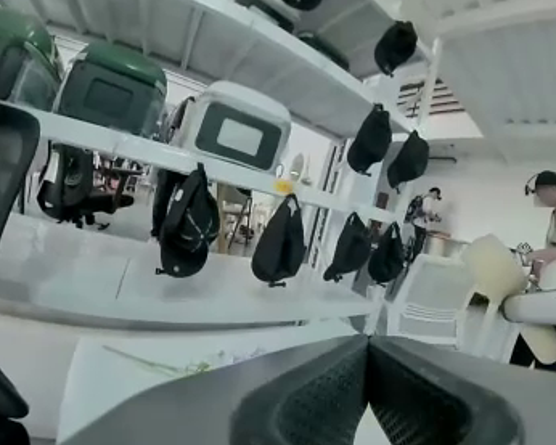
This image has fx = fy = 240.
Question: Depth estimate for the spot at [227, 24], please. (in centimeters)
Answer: 64.0

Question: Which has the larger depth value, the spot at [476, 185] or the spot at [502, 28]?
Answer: spot at [476, 185]

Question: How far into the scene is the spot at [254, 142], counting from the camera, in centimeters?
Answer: 73.6

